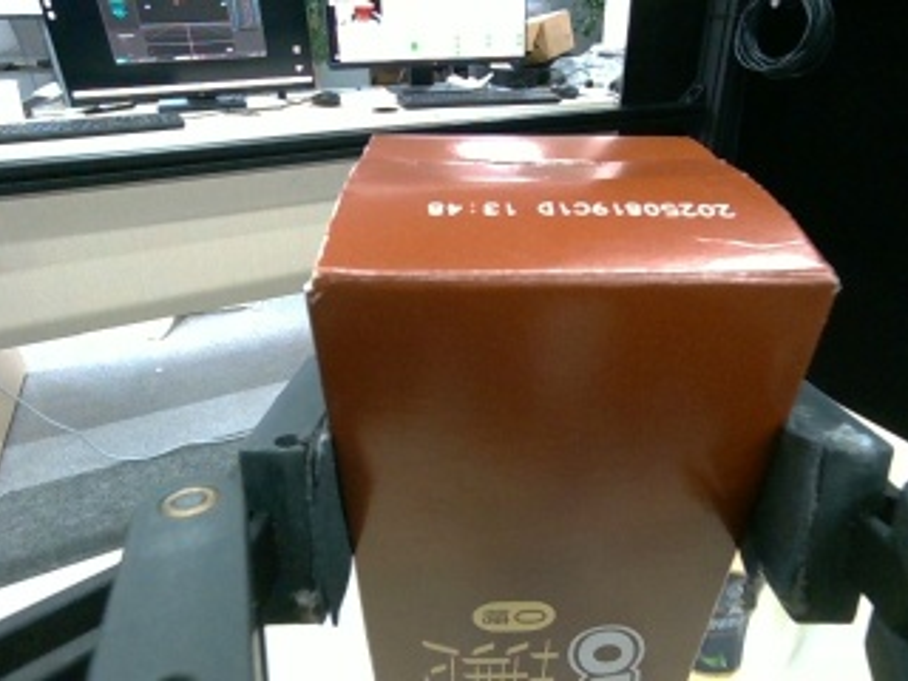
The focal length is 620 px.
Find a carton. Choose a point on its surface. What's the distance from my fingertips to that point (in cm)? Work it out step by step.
Where the fingertips would meet: at (537, 381), depth ≈ 11.4 cm
Carton: at (566, 412), depth ≈ 7.1 cm
Ahead = object depth - fingertip depth = 7.1 - 11.4 = -4.3 cm
Right of the fingertips ≈ 0.0 cm
Down from the fingertips ≈ 0.1 cm
Distance = sqrt(ahead^2 + right^2 + down^2) = sqrt((-4.3)^2 + 0.0^2 + 0.1^2) = 4.3 cm
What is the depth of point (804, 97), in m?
1.16
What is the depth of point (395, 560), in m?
0.08
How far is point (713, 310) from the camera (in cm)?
6.5
